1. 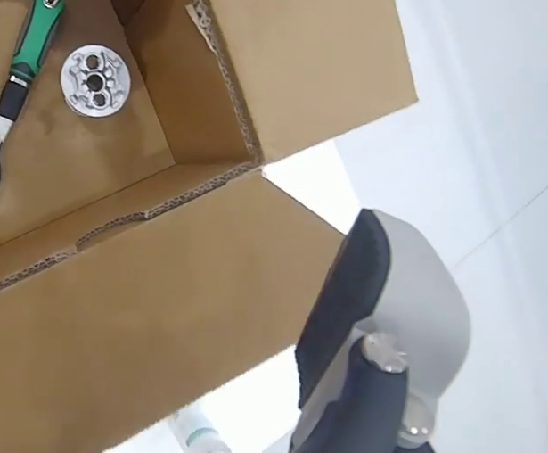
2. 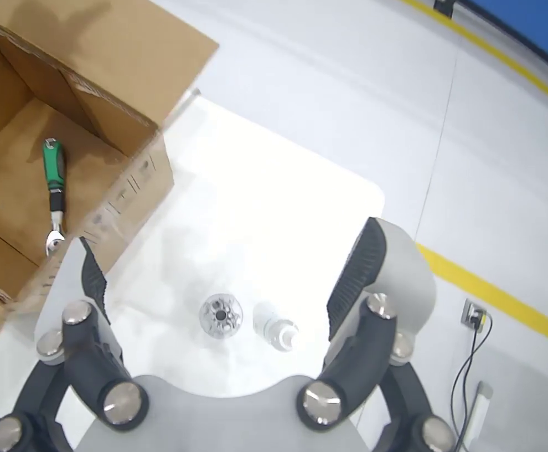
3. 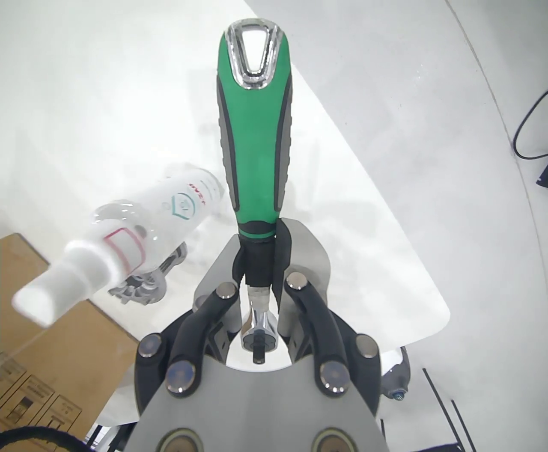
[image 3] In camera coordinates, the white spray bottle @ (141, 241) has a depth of nine centimetres.
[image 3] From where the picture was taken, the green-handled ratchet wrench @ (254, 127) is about seven centimetres away.
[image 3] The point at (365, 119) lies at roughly seventy centimetres from the camera.
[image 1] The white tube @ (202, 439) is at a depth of forty-two centimetres.
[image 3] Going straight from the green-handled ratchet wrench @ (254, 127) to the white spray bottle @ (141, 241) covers seven centimetres.
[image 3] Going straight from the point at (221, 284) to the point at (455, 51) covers ninety-seven centimetres.
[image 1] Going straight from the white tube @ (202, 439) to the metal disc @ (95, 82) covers thirty-four centimetres.
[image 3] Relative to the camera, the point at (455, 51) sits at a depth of fifty-eight centimetres.
